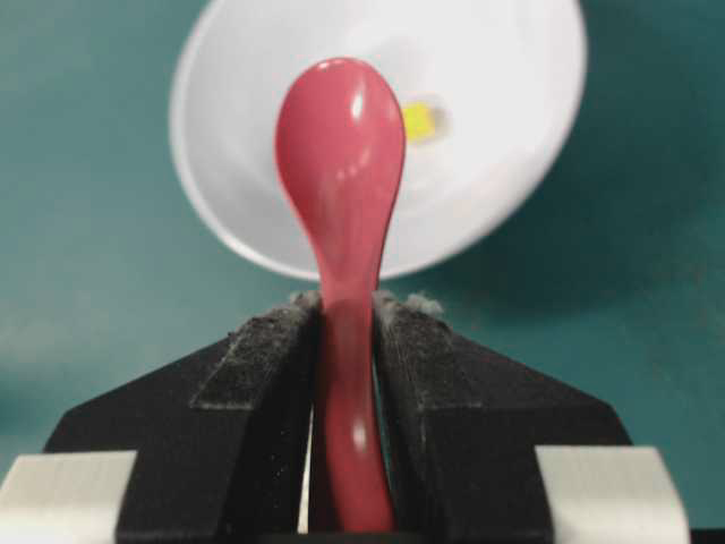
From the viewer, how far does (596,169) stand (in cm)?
29.6

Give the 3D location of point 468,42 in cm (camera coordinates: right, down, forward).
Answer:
(4.7, -10.1, 31.0)

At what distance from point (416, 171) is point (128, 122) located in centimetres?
16.4

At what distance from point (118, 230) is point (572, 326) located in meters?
0.220

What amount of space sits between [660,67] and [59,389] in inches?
11.88

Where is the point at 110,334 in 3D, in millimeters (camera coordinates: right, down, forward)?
(-116, 25, 346)

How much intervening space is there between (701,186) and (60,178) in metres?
0.305

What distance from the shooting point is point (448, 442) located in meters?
0.082

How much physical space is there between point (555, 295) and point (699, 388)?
6.1cm

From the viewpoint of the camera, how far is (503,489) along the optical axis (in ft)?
0.247

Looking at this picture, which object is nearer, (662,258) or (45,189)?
(662,258)

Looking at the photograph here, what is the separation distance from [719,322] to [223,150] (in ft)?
0.648

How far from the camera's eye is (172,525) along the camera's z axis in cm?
7.0

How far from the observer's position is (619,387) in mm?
270

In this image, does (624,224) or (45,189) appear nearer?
(624,224)

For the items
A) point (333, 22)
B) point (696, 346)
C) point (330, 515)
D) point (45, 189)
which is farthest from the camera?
point (45, 189)

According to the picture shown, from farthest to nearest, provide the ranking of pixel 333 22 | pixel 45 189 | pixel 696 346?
pixel 45 189, pixel 333 22, pixel 696 346

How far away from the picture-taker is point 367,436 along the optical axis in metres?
0.147

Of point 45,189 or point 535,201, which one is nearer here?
point 535,201

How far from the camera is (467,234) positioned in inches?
9.46

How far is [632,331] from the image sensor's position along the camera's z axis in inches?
10.76

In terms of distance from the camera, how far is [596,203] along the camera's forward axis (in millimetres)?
291

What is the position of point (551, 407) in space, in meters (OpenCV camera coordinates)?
(0.023, 0.015, 0.088)
